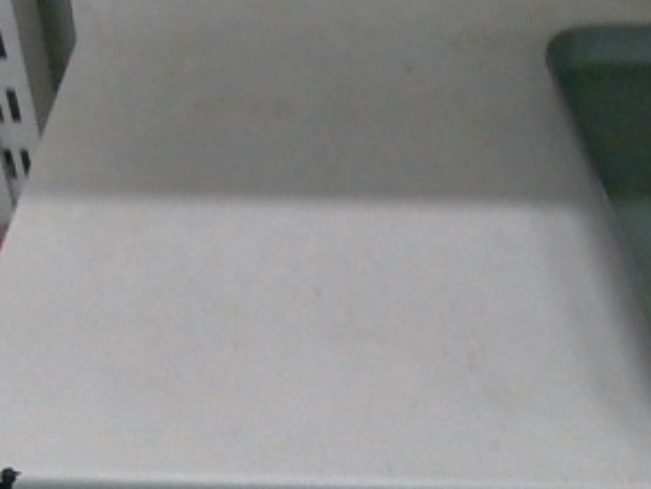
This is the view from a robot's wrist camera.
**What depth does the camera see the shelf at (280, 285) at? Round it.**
Close to 32 cm.

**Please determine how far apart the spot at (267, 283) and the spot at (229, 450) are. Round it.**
Roughly 7 cm.

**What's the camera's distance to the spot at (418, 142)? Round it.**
Its depth is about 40 cm.

